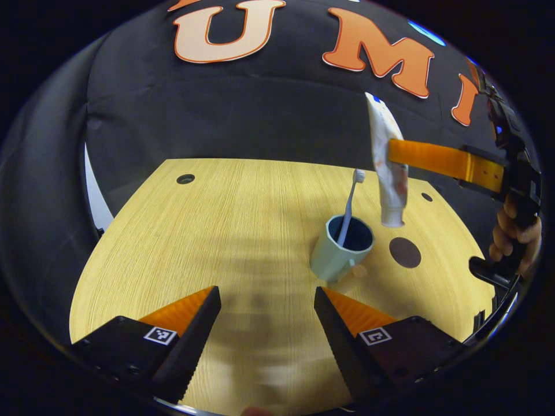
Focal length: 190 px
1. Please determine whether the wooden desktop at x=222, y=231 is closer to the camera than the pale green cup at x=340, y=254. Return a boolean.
False
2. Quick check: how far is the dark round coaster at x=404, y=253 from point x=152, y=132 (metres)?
0.816m.
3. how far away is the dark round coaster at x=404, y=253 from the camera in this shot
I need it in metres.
0.360m.
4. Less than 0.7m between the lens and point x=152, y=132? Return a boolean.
True
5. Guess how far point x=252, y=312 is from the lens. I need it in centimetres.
24.7cm.
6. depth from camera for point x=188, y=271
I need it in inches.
11.3in.
